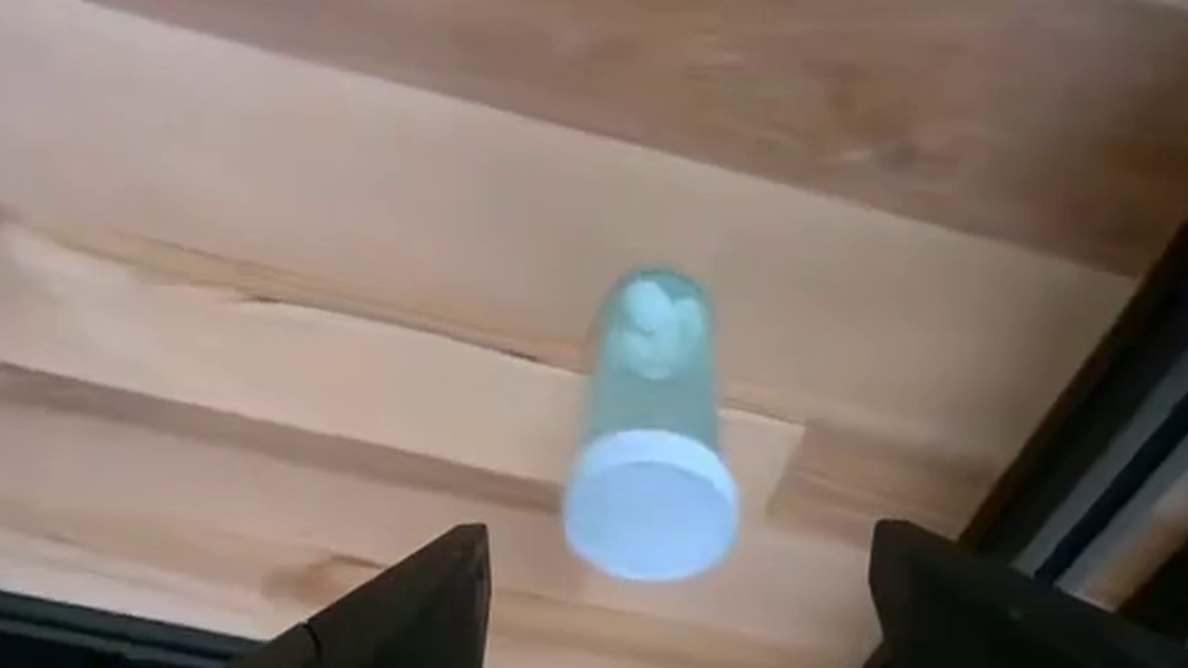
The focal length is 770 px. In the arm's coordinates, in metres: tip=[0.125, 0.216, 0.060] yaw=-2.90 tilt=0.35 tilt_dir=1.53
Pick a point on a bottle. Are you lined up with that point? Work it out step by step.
Bottle: pixel (647, 506)
Going straight down, the gripper lands at: (695, 514)
Offset right in the picture ≈ -0.007 m
Offset up in the picture ≈ 0.002 m
Picture right, in the arm's axes = (cos(yaw), sin(yaw)) = (cos(-2.90), sin(-2.90)) = (-0.971, -0.239)
Picture up, in the arm's axes = (-sin(yaw), cos(yaw)) = (0.239, -0.971)
Move = offset right · picture right + offset up · picture up = -0.007 · (-0.971, -0.239) + 0.002 · (0.239, -0.971) = (0.007, 0.000) m
Goal = tip + move = (0.125, 0.216) + (0.007, 0.000) = (0.132, 0.216) m
Distance to move = √(0.007² + 0.000²) = 0.007 m
Lined up (within 0.02 m)? 0.007 < 0.02, so yes
